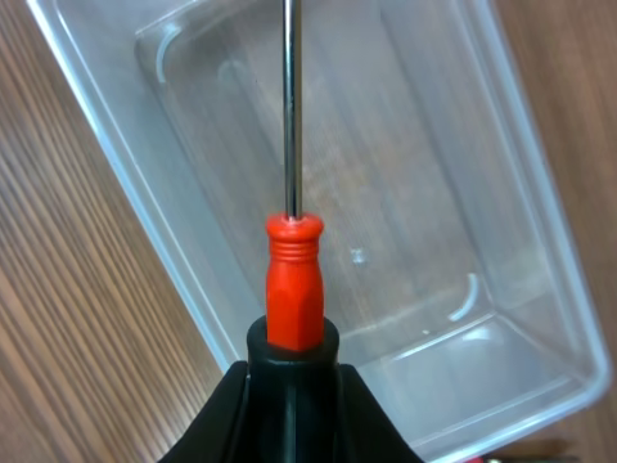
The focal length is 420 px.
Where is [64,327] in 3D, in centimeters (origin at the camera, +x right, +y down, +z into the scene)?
(-18.4, 7.2, 30.7)

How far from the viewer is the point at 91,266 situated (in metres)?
0.299

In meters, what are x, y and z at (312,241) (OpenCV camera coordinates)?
(0.001, 0.002, 0.080)

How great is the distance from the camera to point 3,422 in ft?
1.048

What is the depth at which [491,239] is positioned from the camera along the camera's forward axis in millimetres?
310

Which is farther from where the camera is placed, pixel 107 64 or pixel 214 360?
pixel 214 360

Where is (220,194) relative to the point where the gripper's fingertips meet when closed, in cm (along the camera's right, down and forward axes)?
(-5.9, -6.0, 19.9)

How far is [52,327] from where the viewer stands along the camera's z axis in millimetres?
306

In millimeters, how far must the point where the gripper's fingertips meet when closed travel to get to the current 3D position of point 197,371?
250

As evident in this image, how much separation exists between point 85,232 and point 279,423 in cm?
26.7

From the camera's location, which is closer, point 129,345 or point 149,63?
point 149,63

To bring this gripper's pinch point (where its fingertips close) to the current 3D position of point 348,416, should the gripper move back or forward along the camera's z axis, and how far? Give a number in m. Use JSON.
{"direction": "back", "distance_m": 0.025}

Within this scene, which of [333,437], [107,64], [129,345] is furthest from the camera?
[129,345]

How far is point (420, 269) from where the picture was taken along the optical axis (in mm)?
312

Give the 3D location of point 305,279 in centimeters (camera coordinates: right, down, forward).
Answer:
(-0.1, 0.9, 7.9)

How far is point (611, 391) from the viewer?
1.119 ft

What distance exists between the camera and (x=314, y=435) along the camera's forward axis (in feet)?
0.269

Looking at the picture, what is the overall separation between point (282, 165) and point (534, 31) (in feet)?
0.632

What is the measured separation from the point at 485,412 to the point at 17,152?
1.323 ft

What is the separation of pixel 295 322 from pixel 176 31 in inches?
10.18

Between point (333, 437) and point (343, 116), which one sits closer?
point (333, 437)

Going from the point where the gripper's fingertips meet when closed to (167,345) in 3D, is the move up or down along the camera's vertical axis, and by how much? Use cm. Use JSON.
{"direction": "down", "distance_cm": 5.2}

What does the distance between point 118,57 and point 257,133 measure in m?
0.105

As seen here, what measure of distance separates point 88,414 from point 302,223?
0.331 meters

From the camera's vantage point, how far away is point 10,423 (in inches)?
12.60

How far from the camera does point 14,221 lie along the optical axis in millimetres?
290

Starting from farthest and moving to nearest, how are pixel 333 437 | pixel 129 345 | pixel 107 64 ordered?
pixel 129 345, pixel 107 64, pixel 333 437
